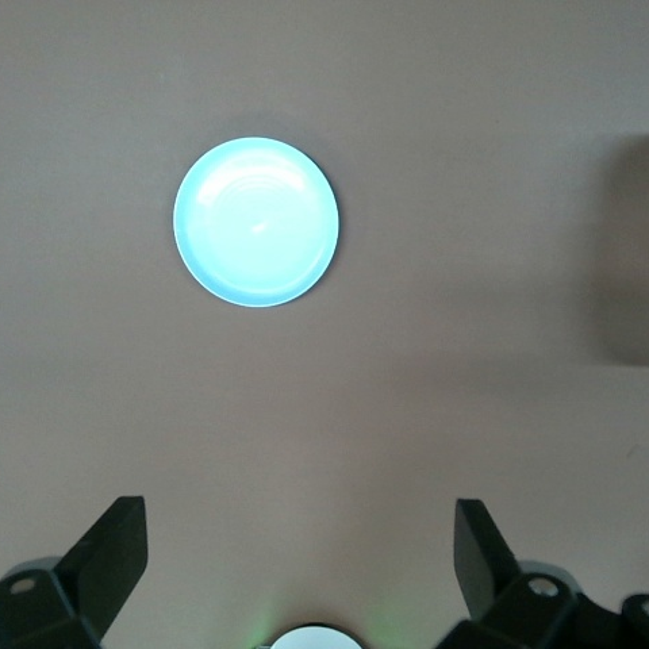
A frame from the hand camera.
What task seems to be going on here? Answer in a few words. Possibly reaching for a plate
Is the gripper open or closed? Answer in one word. Open
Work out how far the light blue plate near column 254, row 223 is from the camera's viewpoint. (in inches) 23.4
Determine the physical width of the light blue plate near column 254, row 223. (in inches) 7.3
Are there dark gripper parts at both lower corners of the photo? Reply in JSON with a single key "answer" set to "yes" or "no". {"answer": "yes"}
